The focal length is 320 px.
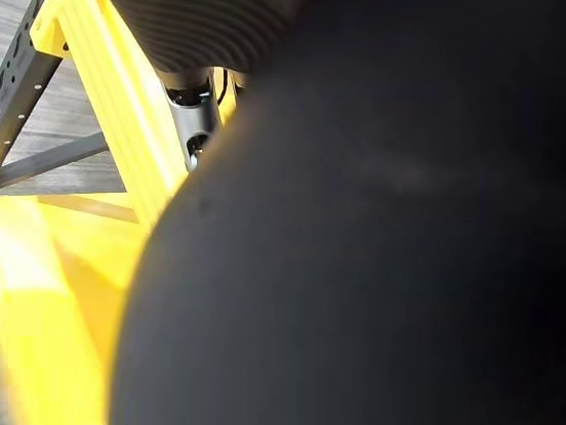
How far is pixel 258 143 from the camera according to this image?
54mm

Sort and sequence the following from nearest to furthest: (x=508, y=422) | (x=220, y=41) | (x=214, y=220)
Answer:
(x=508, y=422), (x=214, y=220), (x=220, y=41)

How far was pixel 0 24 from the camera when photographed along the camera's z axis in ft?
2.015

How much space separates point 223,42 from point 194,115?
0.121ft

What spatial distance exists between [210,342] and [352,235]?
27 millimetres

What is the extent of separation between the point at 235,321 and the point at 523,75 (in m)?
0.051

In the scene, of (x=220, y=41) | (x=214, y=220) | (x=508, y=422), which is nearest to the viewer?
(x=508, y=422)

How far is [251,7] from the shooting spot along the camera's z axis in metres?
0.069

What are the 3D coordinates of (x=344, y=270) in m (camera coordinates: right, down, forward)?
(0.009, 0.008, 0.044)

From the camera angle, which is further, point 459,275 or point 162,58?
point 162,58

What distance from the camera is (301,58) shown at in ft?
0.181

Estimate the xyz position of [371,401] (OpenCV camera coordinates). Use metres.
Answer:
(0.011, 0.023, 0.038)

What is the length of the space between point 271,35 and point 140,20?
29mm

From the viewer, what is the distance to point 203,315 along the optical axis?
0.050 meters

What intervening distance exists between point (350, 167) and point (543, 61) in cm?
2.6

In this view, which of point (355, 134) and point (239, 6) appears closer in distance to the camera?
point (355, 134)

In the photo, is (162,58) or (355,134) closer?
(355,134)

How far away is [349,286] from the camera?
0.143ft

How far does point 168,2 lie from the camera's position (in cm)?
7.0

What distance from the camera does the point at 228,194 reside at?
2.13 inches

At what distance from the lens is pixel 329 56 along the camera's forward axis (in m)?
0.053

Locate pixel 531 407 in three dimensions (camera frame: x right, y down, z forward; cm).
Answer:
(2.6, 2.1, 3.3)
